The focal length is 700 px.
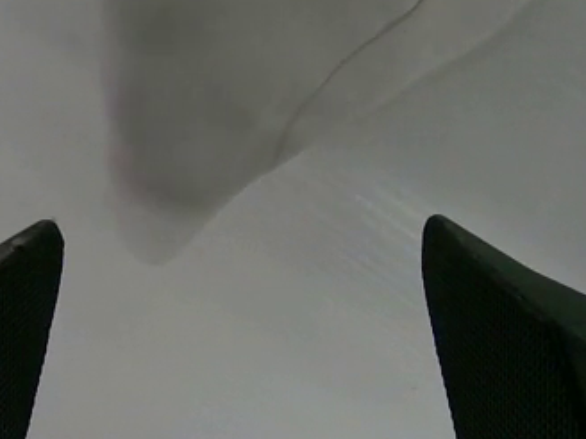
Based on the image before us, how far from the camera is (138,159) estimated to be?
0.199 metres

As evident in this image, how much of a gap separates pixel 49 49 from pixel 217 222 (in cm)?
6.8

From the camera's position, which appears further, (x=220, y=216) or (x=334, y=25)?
(x=220, y=216)

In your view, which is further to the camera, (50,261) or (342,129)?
(342,129)

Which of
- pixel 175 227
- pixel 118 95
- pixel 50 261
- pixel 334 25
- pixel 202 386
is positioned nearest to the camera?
pixel 50 261

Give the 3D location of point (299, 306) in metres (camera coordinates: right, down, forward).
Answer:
(0.001, 0.025, 0.214)

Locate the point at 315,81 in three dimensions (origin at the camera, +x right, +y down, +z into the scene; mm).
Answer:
(5, -34, 171)

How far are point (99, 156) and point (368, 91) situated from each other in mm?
83

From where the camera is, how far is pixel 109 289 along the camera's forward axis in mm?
233

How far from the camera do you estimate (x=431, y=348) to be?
0.209 metres

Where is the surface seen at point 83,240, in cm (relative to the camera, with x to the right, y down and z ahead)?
(-6.8, 0.7, 22.3)

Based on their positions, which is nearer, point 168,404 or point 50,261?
point 50,261

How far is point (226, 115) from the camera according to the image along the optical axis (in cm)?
18.3

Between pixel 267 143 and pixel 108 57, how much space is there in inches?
1.91

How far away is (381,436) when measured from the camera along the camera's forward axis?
23.6 cm

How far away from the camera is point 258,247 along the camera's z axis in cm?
20.5

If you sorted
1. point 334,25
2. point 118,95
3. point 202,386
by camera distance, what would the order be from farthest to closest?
point 202,386 > point 118,95 > point 334,25

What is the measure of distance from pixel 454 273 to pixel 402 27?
60 millimetres

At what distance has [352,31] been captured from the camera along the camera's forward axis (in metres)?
0.161

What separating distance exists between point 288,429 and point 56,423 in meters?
0.102

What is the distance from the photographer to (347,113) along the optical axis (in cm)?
17.3

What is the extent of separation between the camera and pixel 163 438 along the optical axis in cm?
27.0
